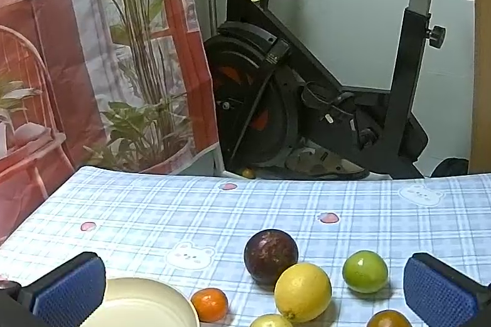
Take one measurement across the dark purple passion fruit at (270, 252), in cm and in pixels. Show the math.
Physical size ≈ 6.1 cm
Opposite edges: (250, 274), (289, 234)
Apparent size = √((289 − 250)² + (274 − 234)²) = 56 px
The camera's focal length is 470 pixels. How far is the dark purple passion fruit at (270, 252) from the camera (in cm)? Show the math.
Depth = focal length × physical size ÷ apparent size = 470 × 6.1 ÷ 56 = 51.2 cm
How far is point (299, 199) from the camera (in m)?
0.661
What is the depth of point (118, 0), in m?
1.166
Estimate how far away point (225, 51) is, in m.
1.485
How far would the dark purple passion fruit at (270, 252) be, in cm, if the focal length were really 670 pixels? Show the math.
Depth = focal length × physical size ÷ apparent size = 670 × 6.1 ÷ 56 = 73.0 cm
